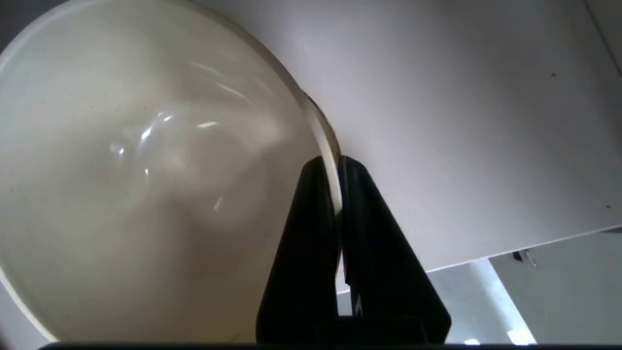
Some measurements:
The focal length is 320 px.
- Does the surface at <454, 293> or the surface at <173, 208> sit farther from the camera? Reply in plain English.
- Of the surface at <454, 293> and the surface at <173, 208>, the one farther from the camera is the surface at <454, 293>.
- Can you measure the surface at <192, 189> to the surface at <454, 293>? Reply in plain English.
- Measured in 3D, the distance from the surface at <192, 189> to the surface at <454, 293> is 0.511m.
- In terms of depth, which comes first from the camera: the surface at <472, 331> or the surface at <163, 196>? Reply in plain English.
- Of the two, the surface at <472, 331> and the surface at <163, 196>, the one nearest the camera is the surface at <163, 196>.
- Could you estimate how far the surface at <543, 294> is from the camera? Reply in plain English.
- Relative to the camera, the surface at <543, 294> sits at a depth of 0.344m.
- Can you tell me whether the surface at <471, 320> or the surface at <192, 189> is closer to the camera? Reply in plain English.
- When the surface at <471, 320> and the surface at <192, 189> are compared by distance to the camera, the closer is the surface at <192, 189>.
